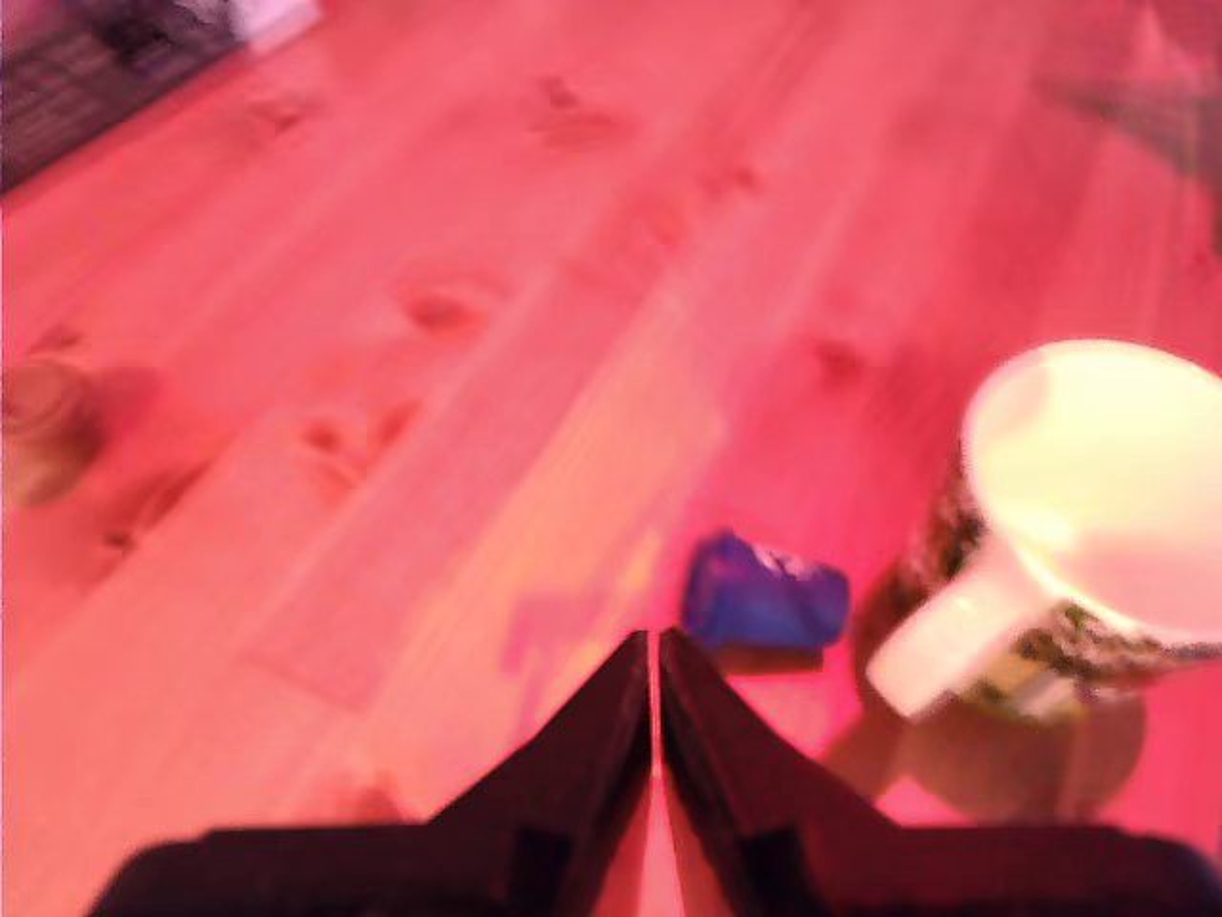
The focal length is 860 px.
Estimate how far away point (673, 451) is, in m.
0.298
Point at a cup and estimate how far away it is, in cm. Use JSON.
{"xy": [1045, 606], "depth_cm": 19.0}
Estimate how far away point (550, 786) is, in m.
0.083
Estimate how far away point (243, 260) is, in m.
0.342
